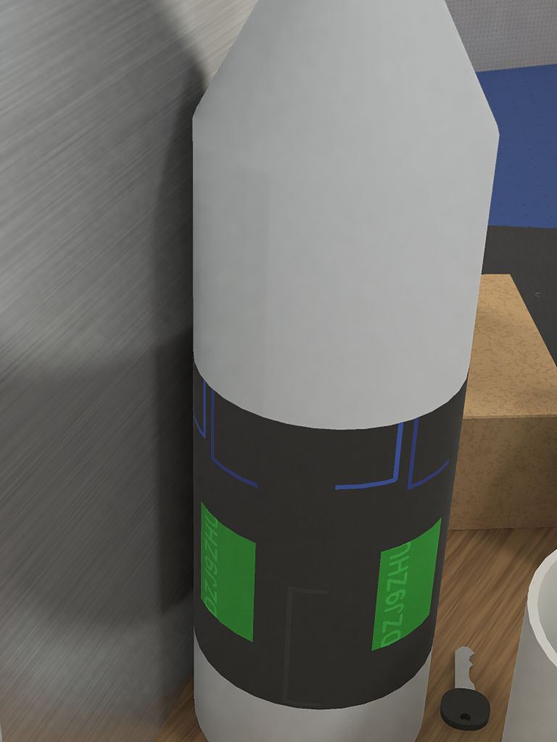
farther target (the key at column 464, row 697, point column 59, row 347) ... the key at column 464, row 697
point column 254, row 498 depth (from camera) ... 39.9 cm
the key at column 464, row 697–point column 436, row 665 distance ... 2.2 cm
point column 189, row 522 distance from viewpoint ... 46.1 cm
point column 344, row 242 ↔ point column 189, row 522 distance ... 15.4 cm
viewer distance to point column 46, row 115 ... 30.2 cm
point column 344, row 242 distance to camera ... 34.5 cm
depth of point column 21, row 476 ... 33.0 cm
